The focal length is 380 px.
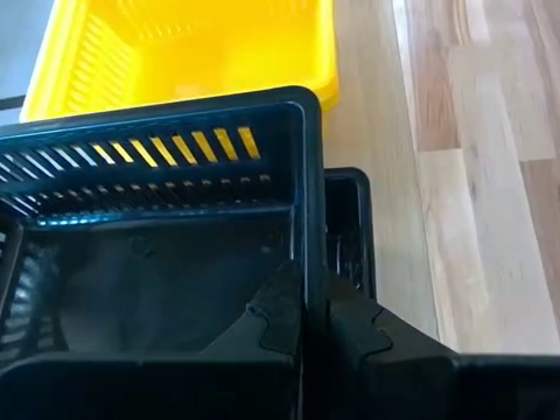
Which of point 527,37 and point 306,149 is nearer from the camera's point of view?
point 306,149

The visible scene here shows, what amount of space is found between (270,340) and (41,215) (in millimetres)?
188

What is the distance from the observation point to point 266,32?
1.345 ft

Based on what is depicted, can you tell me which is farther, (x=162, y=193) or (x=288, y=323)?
(x=162, y=193)

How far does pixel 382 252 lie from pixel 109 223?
0.233 metres

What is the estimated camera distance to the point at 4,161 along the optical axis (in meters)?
0.159

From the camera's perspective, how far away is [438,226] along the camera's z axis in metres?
0.336

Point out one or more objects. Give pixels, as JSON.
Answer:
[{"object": "yellow basket", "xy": [180, 47]}]

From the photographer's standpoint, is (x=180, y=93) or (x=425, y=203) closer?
(x=425, y=203)

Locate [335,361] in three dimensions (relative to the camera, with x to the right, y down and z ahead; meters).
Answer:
(0.011, 0.030, 0.076)

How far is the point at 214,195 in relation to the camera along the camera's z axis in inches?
6.89

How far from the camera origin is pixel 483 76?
0.375m

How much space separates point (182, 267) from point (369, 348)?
0.432ft

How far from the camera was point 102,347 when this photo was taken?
171 mm

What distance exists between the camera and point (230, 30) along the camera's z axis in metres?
0.420

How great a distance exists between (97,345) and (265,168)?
11.3 cm

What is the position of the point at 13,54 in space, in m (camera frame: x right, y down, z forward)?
(-1.551, -0.906, 2.164)

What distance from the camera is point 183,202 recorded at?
18.1cm
